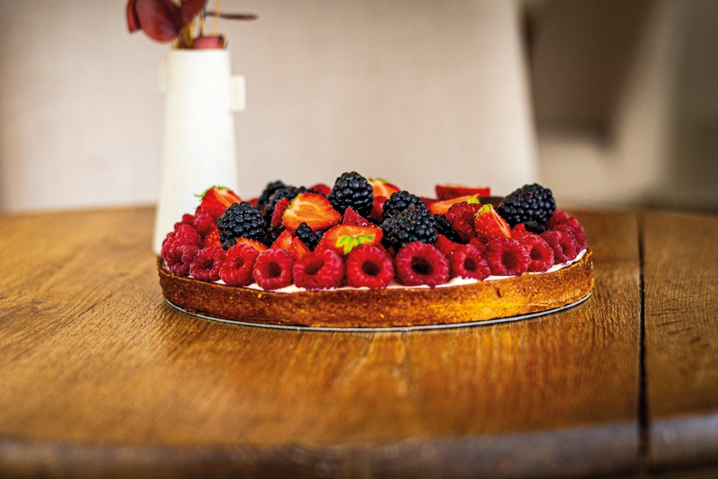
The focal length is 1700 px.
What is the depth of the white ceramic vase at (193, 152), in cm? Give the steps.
Edges: (174, 50), (159, 253)
Actual size: about 12.2 cm
Apparent size = sqrt((174 - 159)^2 + (253 - 50)^2) = 204 px
Distance from the camera = focal length * actual size / apparent size = 1700 * 12.2 / 204 = 101.7 cm
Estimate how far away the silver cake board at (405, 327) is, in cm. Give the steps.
Edges: (174, 308), (582, 303)
Actual size: about 19.5 cm
Apparent size = sqrt((582 - 174)^2 + (308 - 303)^2) = 408 px
Distance from the camera = focal length * actual size / apparent size = 1700 * 19.5 / 408 = 81.2 cm
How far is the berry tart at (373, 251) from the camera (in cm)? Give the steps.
Edges: (159, 248), (589, 251)
Actual size: about 20.8 cm
Apparent size = sqrt((589 - 159)^2 + (251 - 248)^2) = 430 px
Distance from the camera = focal length * actual size / apparent size = 1700 * 20.8 / 430 = 82.2 cm
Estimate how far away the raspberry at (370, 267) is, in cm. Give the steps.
Edges: (346, 266), (393, 266)
Actual size: about 2.2 cm
Apparent size = 393 - 346 = 47 px
Distance from the camera = focal length * actual size / apparent size = 1700 * 2.2 / 47 = 79.6 cm
